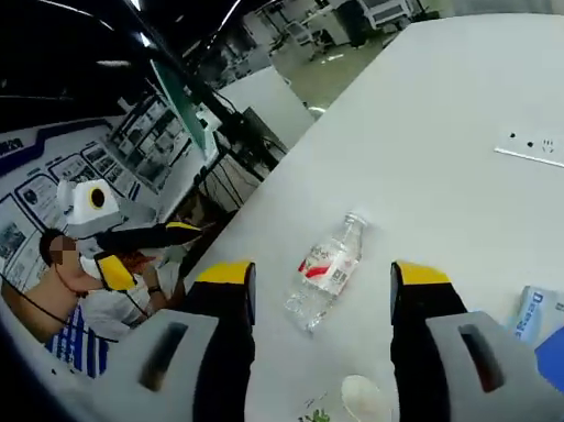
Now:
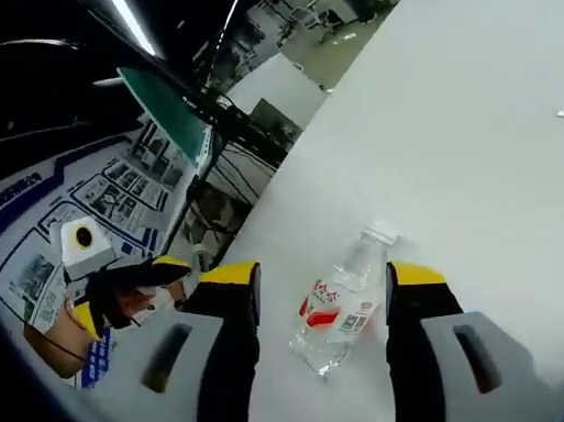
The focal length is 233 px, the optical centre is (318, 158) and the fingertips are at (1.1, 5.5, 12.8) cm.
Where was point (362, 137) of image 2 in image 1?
[348, 154]
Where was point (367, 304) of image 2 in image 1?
[348, 263]
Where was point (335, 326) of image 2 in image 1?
[327, 277]
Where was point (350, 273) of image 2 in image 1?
[338, 240]
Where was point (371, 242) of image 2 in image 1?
[352, 221]
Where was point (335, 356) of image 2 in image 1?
[323, 305]
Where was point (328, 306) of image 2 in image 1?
[322, 261]
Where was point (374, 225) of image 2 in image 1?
[354, 211]
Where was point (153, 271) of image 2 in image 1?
[166, 234]
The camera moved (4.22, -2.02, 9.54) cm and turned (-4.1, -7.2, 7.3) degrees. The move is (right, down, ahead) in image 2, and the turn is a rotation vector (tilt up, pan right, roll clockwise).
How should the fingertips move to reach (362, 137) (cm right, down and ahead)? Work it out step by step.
In image 1: (348, 154)
Lens distortion: too large to triangulate
Depth by eye ≈ 34.9 cm
Right of the camera = (x - centre x) × depth / focal length = (362 - 318) × 34.9 / 233 = 6.6 cm
Down from the camera = (y - centre y) × depth / focal length = (137 - 158) × 34.9 / 233 = -3.1 cm
Offset = (right, down, depth) - fingertips = (6.6, -3.1, 34.9) - (1.1, 5.5, 12.8) = (5.5, -8.6, 22.1) cm
Between the fingers? no
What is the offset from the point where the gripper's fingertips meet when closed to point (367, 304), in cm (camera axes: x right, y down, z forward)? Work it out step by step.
In image 1: (348, 263)
Lens distortion: too large to triangulate
Depth by eye ≈ 16.0 cm
Right of the camera ≈ 4.0 cm
Down from the camera ≈ 12.0 cm
Offset = (right, down, depth) - fingertips = (4.0, 12.0, 16.0) - (1.1, 5.5, 12.8) = (2.9, 6.5, 3.2) cm
Between the fingers? no
